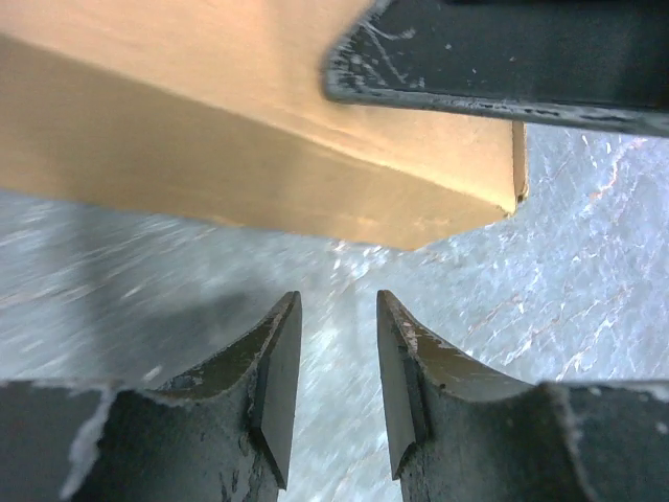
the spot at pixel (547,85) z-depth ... 8 centimeters
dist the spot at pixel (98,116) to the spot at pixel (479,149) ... 11 centimeters
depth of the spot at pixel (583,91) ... 8 centimeters
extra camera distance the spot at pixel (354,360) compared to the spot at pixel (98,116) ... 9 centimeters
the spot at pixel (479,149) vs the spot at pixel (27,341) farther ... The spot at pixel (479,149)
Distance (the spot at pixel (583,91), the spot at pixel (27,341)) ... 15 centimeters
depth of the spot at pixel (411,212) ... 15 centimeters
